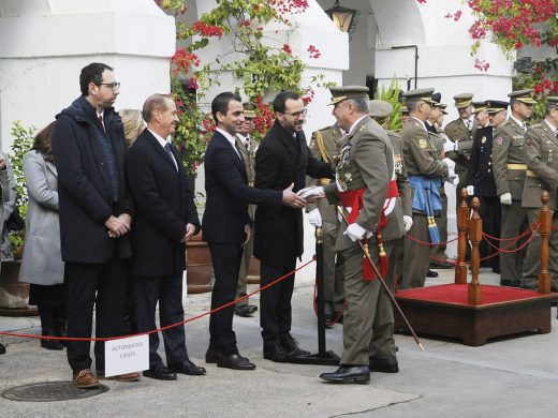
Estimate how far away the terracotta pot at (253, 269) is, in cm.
1527.1
